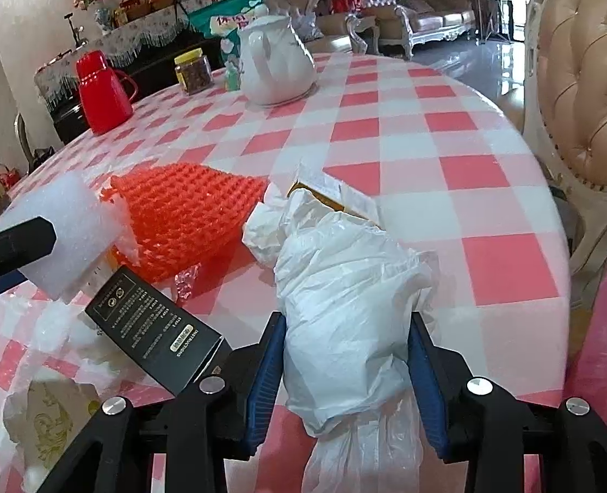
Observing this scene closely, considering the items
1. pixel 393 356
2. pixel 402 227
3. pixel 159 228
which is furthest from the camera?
pixel 402 227

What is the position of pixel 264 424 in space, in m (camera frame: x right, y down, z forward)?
(-0.011, 0.046, 0.078)

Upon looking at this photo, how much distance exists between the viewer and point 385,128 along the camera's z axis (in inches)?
14.31

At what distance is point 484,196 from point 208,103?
610 millimetres

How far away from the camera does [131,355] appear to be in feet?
0.489

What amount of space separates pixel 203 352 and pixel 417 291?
0.337 feet

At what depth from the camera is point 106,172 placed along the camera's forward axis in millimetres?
531

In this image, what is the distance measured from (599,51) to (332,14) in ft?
10.644

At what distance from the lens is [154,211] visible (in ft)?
0.618

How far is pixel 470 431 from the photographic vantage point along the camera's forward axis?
5.8cm

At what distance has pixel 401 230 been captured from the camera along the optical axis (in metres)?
0.233

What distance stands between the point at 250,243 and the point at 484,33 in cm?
567.4

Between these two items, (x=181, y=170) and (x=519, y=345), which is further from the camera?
(x=181, y=170)

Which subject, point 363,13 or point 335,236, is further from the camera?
point 363,13

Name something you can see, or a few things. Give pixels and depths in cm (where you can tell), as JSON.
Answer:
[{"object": "orange foam net", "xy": [185, 219]}, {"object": "small carton", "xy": [338, 197], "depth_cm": 21.5}, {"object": "crumpled white plastic bag", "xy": [348, 311], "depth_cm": 10.1}]

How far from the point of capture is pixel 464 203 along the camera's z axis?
0.777 ft

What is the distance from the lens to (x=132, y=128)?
2.353ft

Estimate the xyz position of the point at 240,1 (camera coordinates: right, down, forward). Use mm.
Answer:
(-164, -548, 603)
